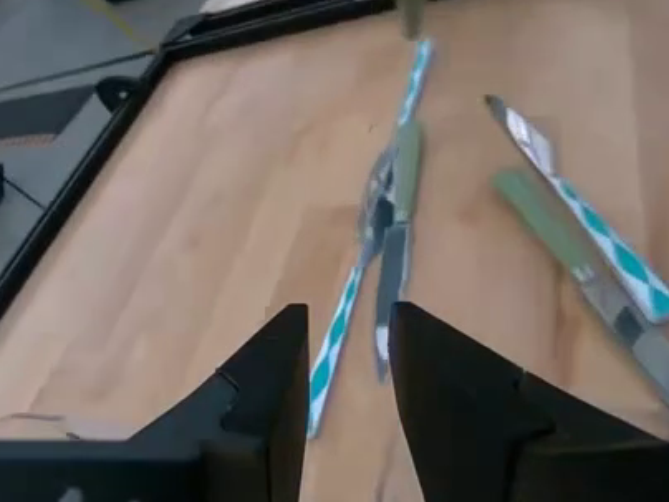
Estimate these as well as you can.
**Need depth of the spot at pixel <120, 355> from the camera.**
41.5 cm.

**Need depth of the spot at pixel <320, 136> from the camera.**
49.7 cm.

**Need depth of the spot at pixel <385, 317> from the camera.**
34.5 cm.

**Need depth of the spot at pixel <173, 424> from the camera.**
6.0 cm.

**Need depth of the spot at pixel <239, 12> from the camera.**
71.1 cm.

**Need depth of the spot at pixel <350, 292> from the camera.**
36.8 cm.

